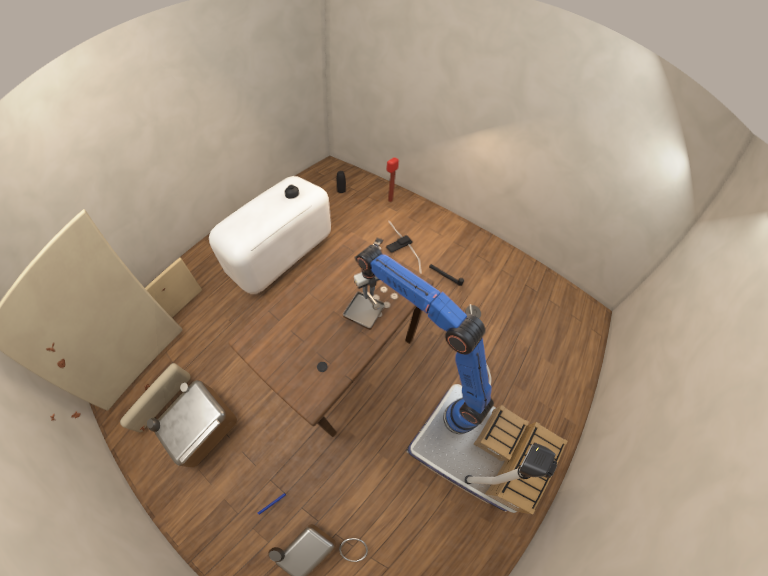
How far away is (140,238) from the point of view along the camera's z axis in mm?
2047

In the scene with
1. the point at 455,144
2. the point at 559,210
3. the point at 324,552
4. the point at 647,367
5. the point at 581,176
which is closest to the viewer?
the point at 324,552

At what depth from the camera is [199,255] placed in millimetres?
2595

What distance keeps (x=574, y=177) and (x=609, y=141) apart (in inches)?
18.59

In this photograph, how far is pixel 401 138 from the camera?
2870 millimetres

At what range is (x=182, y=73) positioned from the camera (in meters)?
1.521

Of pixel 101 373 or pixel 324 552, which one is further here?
pixel 101 373

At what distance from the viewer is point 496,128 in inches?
85.40

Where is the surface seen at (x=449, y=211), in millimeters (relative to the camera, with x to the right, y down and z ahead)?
(736, -860, 3148)

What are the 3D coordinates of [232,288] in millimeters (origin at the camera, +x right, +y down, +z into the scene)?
(-1369, 5, 2395)

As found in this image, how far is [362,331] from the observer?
1422 millimetres

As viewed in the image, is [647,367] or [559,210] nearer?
[647,367]

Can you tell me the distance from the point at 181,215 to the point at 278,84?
5.468 feet

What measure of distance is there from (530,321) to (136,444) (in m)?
3.530

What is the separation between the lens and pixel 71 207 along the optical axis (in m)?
1.280

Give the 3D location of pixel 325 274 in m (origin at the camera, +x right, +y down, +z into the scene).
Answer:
(-0.327, -0.075, 1.608)

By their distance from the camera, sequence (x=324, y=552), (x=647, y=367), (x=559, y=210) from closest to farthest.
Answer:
(x=324, y=552) < (x=647, y=367) < (x=559, y=210)

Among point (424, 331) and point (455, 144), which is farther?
point (455, 144)

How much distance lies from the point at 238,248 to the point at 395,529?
221.6 centimetres

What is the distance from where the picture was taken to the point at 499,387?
2.026 meters

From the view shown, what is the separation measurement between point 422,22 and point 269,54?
147.6 centimetres

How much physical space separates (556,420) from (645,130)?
92.60 inches

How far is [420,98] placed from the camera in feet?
7.849
